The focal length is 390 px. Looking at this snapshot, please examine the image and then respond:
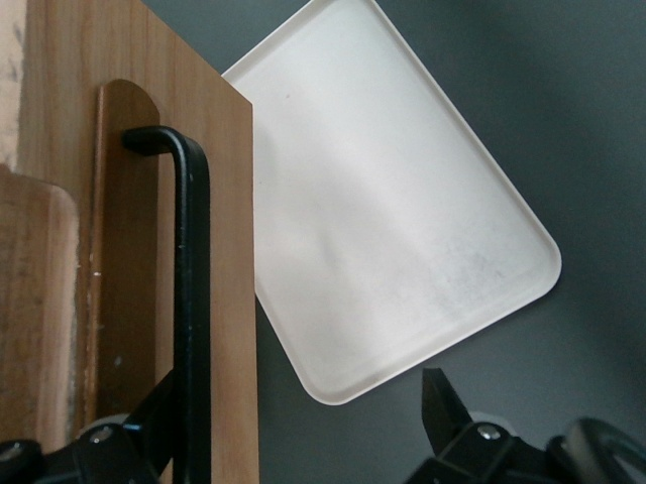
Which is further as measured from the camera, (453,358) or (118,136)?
(453,358)

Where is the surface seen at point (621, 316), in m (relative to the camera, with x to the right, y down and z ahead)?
(0.239, 0.060, 0.314)

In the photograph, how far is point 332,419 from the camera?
38.2cm

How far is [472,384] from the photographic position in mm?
345

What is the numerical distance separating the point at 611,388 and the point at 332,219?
280mm

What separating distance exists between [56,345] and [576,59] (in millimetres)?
419

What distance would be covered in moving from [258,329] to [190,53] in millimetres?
288

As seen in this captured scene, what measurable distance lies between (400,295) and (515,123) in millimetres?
189

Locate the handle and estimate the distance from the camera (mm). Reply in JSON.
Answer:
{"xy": [192, 301], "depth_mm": 129}

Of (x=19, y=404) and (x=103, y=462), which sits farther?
(x=19, y=404)

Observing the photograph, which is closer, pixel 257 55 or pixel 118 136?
pixel 118 136

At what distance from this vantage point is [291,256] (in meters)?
0.409

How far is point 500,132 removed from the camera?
35.3 cm

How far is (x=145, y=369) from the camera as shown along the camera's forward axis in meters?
0.147

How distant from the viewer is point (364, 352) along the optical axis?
376 mm

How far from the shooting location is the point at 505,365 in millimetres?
338

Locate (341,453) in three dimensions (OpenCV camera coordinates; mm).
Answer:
(14, 206, 377)

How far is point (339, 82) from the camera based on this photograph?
407 millimetres
